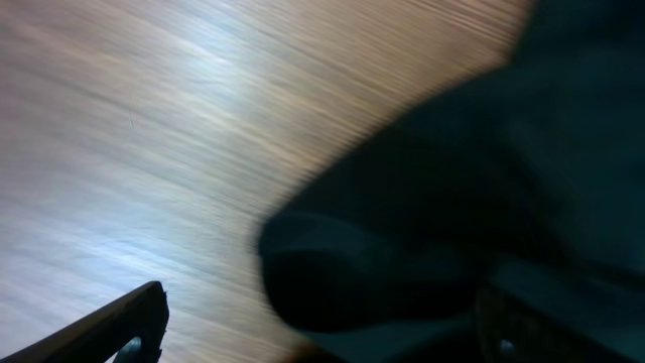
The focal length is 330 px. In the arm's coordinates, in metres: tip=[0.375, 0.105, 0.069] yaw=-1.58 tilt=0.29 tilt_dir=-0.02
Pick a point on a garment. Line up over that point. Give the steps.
Garment: pixel (500, 174)
Spot straight below the gripper: (320, 221)
Error right in the picture ≈ 0.094 m
Error up in the picture ≈ 0.026 m
Picture right, in the arm's axes = (cos(yaw), sin(yaw)) = (cos(-1.58), sin(-1.58)) = (-0.009, -1.000)
Picture up, in the arm's axes = (-sin(yaw), cos(yaw)) = (1.000, -0.009)
Move = error right × picture right + error up × picture up = 0.094 × (-0.009, -1.000) + 0.026 × (1.000, -0.009) = (0.025, -0.094) m
New position = tip + move = (0.375, 0.105) + (0.025, -0.094) = (0.400, 0.011) m
Distance to move = √(0.025² + (-0.094)²) = 0.097 m
Lined up to begin with (within 0.02 m)? 0.097 ≥ 0.02, so no
